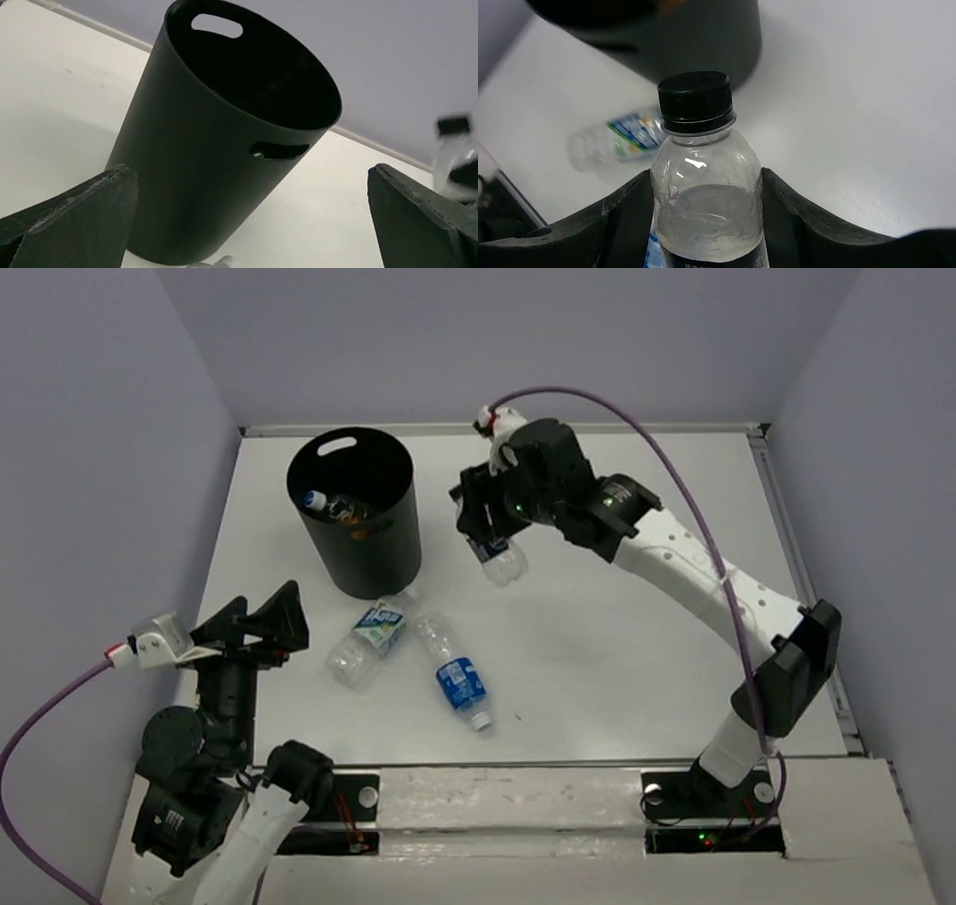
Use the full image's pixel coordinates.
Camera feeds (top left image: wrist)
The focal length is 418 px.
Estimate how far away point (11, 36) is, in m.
0.60
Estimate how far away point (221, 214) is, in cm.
42.0
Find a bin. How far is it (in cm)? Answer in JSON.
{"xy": [224, 140], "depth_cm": 34.4}
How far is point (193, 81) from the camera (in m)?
0.33
